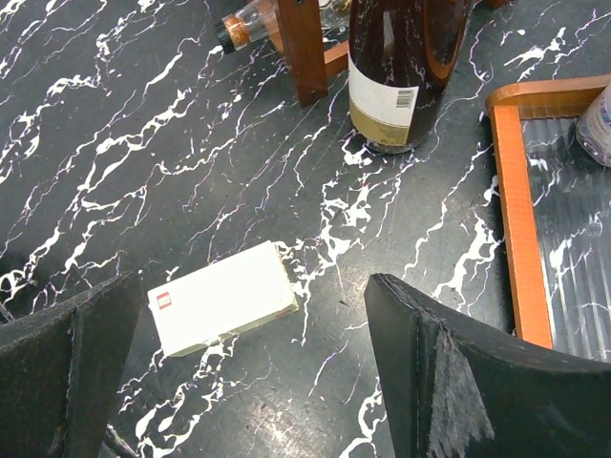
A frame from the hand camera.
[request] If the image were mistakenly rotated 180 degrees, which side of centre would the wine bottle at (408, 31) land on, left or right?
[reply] Left
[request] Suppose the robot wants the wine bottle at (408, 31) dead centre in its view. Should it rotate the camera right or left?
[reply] Right
